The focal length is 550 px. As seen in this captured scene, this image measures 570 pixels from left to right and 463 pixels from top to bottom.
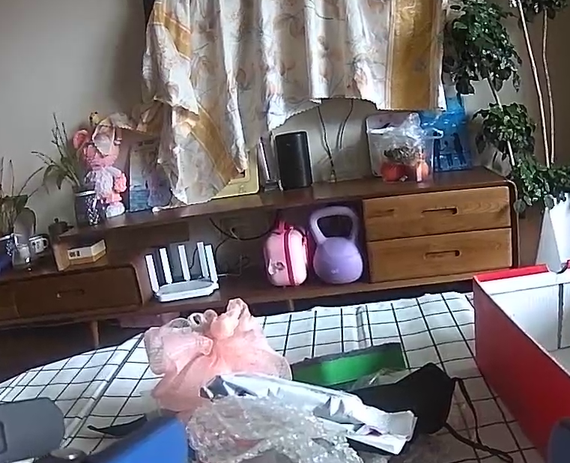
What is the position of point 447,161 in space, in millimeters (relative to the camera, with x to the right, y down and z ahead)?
(622, -279, 2097)

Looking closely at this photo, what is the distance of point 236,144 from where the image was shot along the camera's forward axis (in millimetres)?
2071

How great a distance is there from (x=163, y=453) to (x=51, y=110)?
2.45 meters

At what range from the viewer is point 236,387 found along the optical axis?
0.41m

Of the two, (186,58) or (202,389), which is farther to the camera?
(186,58)

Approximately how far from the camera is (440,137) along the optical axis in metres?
2.03

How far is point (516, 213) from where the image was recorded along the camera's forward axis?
5.912ft

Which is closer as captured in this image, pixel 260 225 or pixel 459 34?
pixel 459 34

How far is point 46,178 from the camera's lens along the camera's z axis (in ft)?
7.48

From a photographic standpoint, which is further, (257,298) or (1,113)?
(1,113)

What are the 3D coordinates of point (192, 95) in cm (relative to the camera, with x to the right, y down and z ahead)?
(-35.6, -51.0, 204.1)

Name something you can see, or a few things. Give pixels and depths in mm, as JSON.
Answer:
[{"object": "black mask", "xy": [410, 392], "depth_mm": 463}]

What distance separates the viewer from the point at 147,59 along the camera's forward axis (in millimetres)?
2009

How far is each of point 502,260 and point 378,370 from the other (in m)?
1.46

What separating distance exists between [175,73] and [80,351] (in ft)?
3.73

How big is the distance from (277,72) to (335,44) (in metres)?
0.23

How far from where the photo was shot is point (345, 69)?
1957 mm

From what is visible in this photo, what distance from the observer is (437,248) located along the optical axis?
1.86 meters
